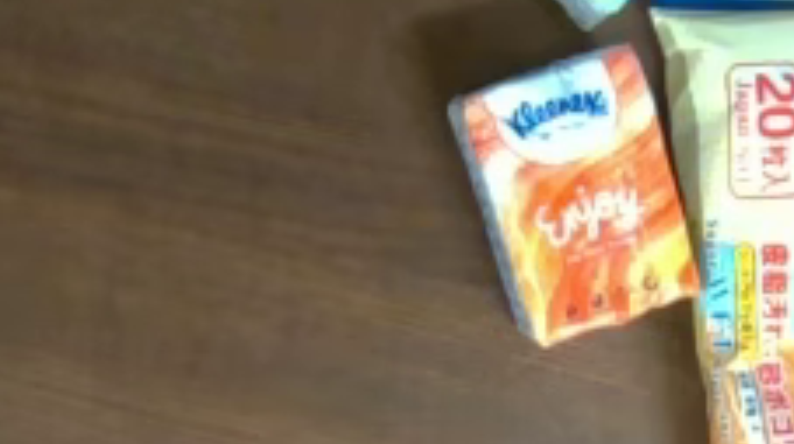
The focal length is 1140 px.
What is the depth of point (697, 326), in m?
0.332
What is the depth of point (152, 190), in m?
0.332
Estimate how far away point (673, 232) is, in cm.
32.0
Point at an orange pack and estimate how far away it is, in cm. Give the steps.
Position in the image: (561, 138)
Edge pixels: (539, 70), (620, 319)
Size in pixels = sqrt((620 - 539)^2 + (319 - 70)^2) = 262 px
Physical size: about 7.4 cm
Depth = focal length * physical size / size in pixels = 1140 * 7.4 / 262 = 32.2 cm
